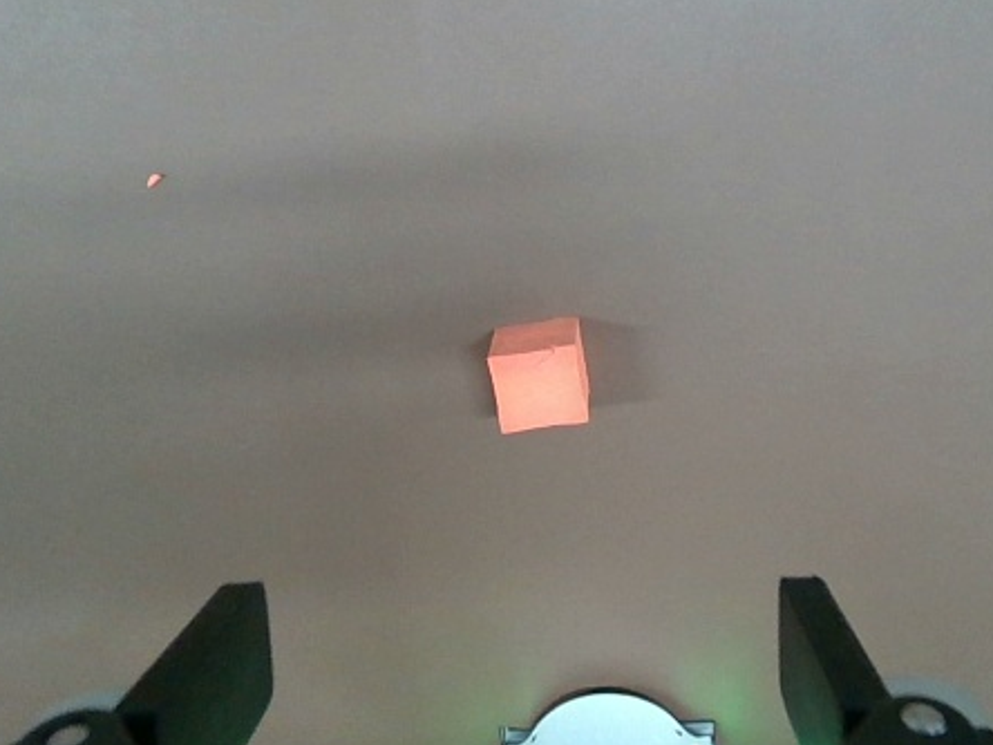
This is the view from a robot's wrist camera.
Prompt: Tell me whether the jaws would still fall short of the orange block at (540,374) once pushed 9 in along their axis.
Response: Yes

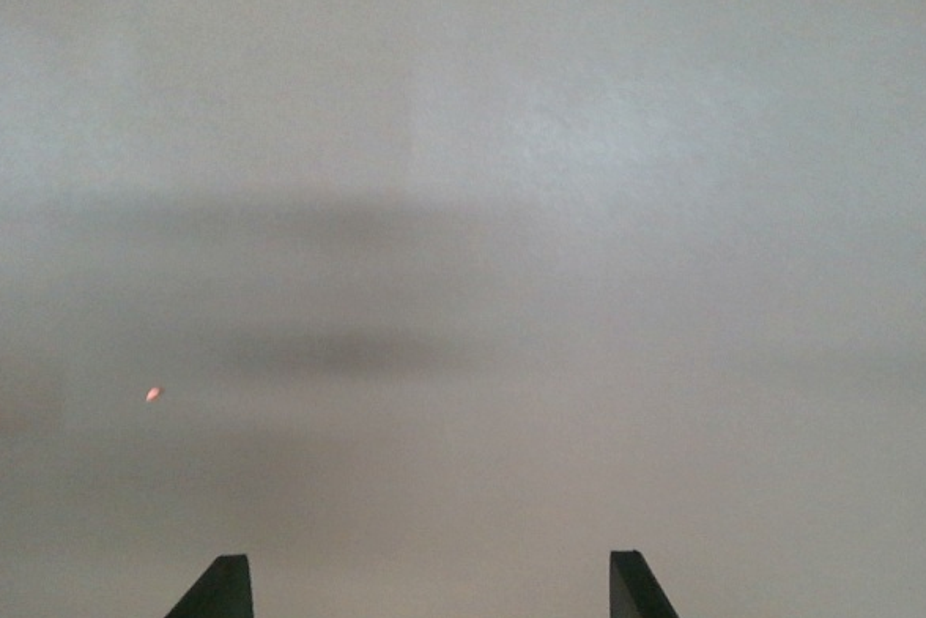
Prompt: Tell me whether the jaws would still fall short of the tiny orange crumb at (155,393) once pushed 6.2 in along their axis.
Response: Yes

